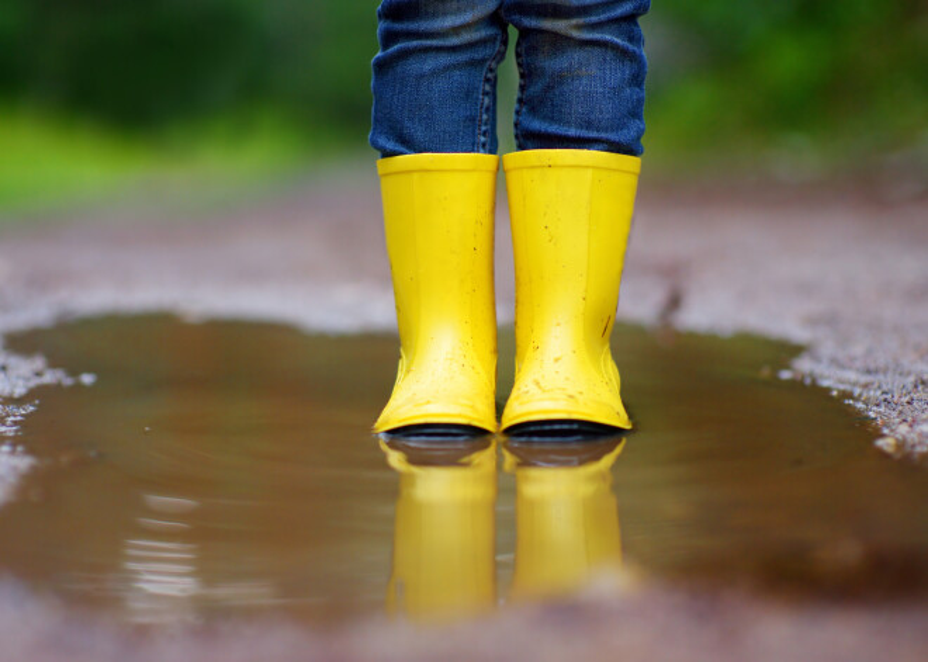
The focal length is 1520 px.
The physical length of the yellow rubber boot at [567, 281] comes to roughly 20.0 centimetres.
